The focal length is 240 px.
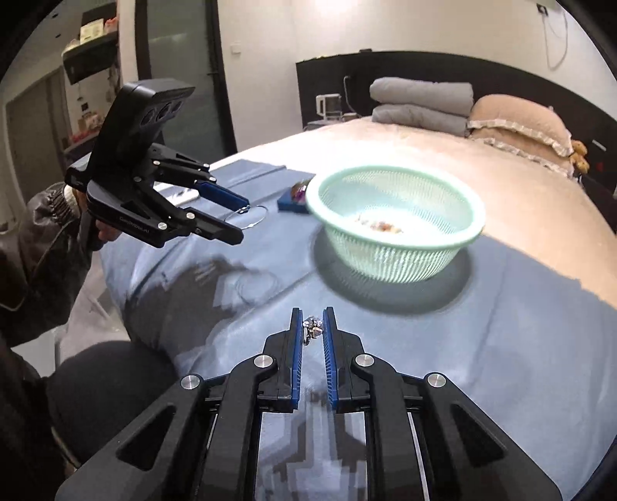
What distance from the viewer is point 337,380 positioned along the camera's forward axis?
0.073 metres

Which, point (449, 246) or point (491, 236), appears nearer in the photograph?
point (449, 246)

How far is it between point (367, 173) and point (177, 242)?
1.030 ft

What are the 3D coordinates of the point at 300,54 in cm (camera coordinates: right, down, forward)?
(-7.5, -193.5, 165.3)

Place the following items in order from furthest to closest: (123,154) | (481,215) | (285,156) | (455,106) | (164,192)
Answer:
(455,106) > (285,156) > (164,192) > (481,215) > (123,154)

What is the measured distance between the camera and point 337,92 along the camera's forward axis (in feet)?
5.468

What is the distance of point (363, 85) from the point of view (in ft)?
4.861

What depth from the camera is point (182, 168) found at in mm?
202

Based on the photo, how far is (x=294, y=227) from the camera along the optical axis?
0.338m

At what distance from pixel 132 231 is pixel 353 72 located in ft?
6.691

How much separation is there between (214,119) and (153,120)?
5.807 ft

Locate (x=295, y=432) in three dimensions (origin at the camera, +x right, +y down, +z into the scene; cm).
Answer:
(-1.0, 12.5, 13.4)

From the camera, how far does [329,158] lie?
0.604 m

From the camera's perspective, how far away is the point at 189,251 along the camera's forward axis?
0.318m

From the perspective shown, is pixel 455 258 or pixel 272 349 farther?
pixel 455 258

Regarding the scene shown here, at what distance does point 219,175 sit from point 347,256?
509 mm

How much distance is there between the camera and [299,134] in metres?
0.998
